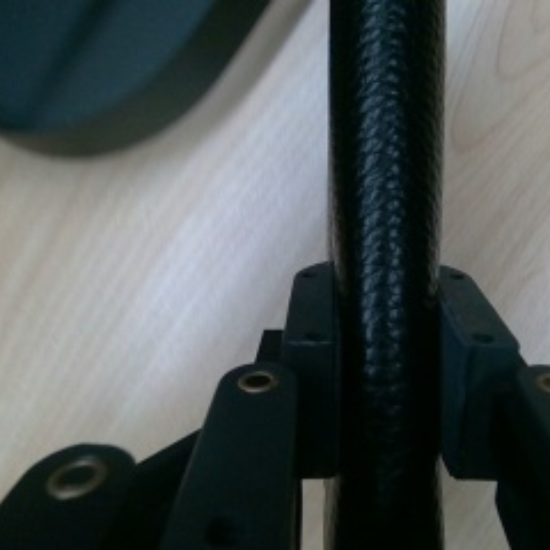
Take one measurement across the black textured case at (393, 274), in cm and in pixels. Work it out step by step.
Real size ≈ 1.8 cm
Endpoints: (339, 274), (437, 275)
Size in the image = sqrt((437 - 339)^2 + (275 - 274)^2) = 98 px
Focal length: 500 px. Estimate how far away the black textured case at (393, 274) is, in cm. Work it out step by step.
Depth = focal length * real size / size in the image = 500 * 1.8 / 98 = 9.2 cm
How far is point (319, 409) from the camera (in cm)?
7.8
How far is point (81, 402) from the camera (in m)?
0.197
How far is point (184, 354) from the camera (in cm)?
19.1
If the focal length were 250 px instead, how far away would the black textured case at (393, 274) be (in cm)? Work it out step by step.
Depth = focal length * real size / size in the image = 250 * 1.8 / 98 = 4.6 cm
